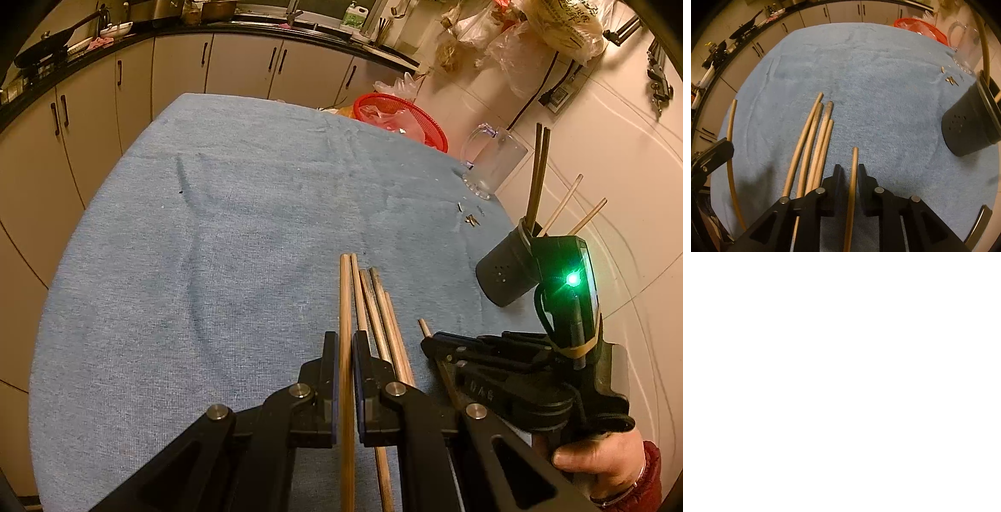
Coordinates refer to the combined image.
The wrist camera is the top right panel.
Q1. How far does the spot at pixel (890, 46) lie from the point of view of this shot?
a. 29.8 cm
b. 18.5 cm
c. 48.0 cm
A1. b

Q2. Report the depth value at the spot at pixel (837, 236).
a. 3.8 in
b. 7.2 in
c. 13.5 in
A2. a

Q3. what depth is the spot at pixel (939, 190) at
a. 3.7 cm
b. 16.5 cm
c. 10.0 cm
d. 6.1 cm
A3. c

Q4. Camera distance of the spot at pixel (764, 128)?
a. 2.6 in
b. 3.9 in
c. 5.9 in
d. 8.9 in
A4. c

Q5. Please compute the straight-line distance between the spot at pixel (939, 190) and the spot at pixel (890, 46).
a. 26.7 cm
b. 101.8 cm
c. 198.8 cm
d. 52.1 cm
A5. a

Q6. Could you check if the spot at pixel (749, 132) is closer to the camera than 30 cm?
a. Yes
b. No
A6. a

